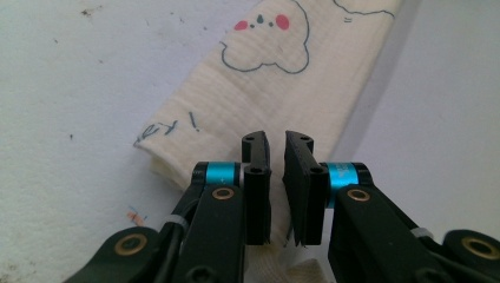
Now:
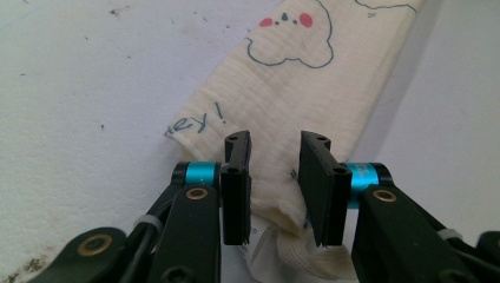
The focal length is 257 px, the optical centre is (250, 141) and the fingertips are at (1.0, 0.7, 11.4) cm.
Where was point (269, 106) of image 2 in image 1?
[246, 114]
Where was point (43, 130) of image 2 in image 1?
[7, 141]
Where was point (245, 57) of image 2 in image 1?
[219, 63]
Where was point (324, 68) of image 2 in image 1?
[301, 74]
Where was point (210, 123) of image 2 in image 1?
[185, 131]
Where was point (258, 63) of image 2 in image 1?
[233, 69]
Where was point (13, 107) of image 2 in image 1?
out of view
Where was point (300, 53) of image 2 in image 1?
[276, 57]
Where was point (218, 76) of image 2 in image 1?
[192, 84]
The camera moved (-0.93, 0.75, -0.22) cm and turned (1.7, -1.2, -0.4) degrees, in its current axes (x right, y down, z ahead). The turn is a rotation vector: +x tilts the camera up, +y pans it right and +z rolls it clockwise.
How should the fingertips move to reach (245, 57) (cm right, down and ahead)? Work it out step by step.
Same point in image 1: (219, 63)
Lens distortion: small
Corrected for the turn = (219, 63) rotated by (-1.7, 1.2, 0.4) degrees = (225, 71)
Shift in x = 225 - 245 = -20 px
Pixels from centre = 225 - 250 = -25 px
Depth = (focal length · move right - pixels from centre · move ahead) / shift = (257 · (-0.93) - (-25) · (-0.22)) / (-20) = (-239.01 - 5.5) / (-20) = -244.51 / (-20) = 12.2 cm
Right of the camera = (x - centre x) · depth / focal length = (245 - 250) · 12.2 / 257 = -0.2 cm
Down from the camera = (y - centre y) · depth / focal length = (57 - 141) · 12.2 / 257 = -4.0 cm
From the fingertips = (right, down, depth) - fingertips = (-0.2, -4.0, 12.2) - (1.0, 0.7, 11.4) = (-1.2, -4.7, 0.8) cm
Would closing now pinch that exact spot? no
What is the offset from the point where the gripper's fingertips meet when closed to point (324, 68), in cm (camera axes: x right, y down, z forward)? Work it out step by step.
Same point in image 1: (301, 74)
Lens distortion: small
Corrected for the turn = (301, 74) rotated by (-1.7, 1.2, 0.4) degrees = (307, 82)
Shift in x = 307 - 324 = -17 px
Pixels from centre = 307 - 250 = 57 px
Depth = (focal length · move right - pixels from centre · move ahead) / shift = (257 · (-0.93) - 57 · (-0.22)) / (-17) = (-239.01 - (-12.54)) / (-17) = -226.47 / (-17) = 13.3 cm
Right of the camera = (x - centre x) · depth / focal length = (324 - 250) · 13.3 / 257 = 3.8 cm
Down from the camera = (y - centre y) · depth / focal length = (68 - 141) · 13.3 / 257 = -3.8 cm
From the fingertips = (right, down, depth) - fingertips = (3.8, -3.8, 13.3) - (1.0, 0.7, 11.4) = (2.8, -4.5, 1.9) cm
Would closing now pinch that exact spot? no
